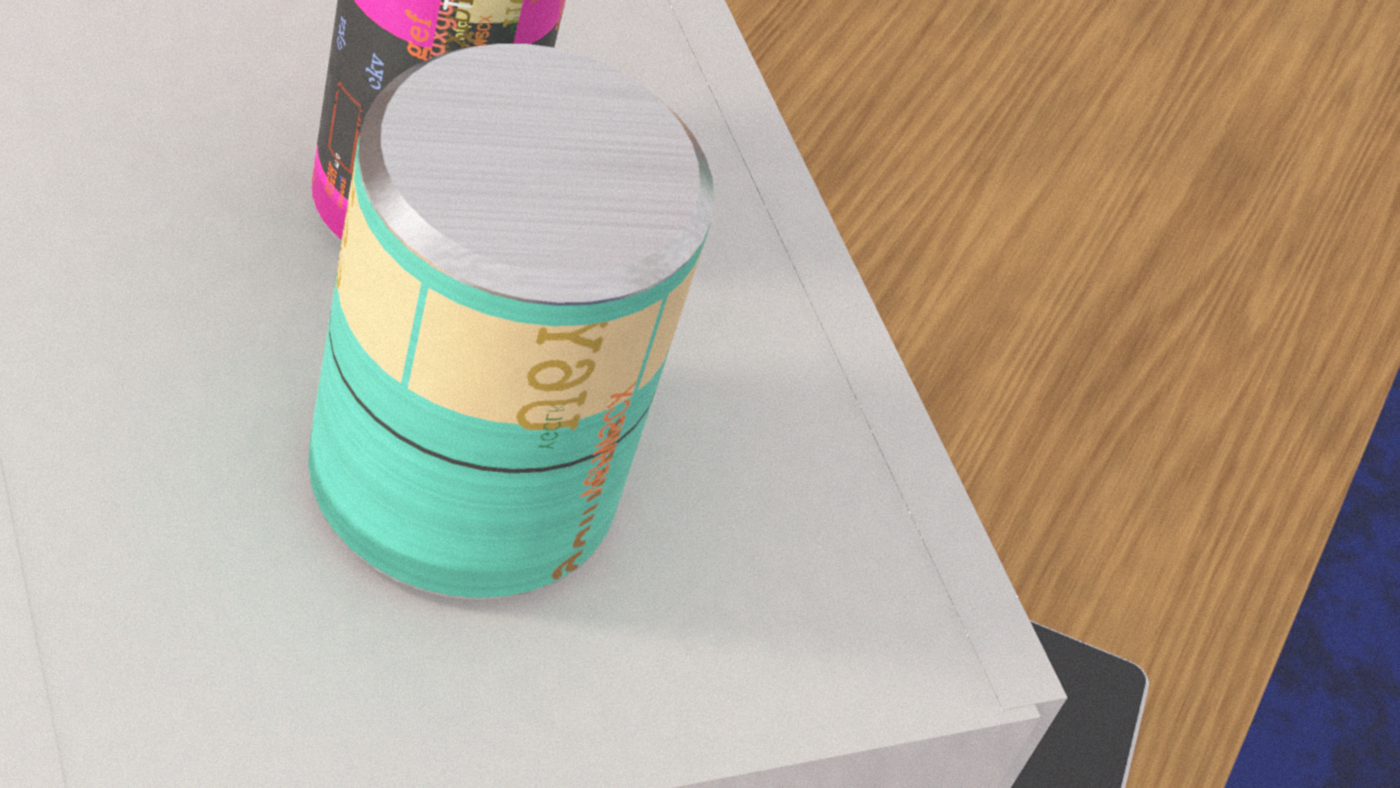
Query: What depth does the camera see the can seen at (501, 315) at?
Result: 460 millimetres
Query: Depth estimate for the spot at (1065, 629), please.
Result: 1024 millimetres
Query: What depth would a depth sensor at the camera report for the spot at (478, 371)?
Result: 473 millimetres
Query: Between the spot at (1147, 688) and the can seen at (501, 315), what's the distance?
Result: 608 millimetres
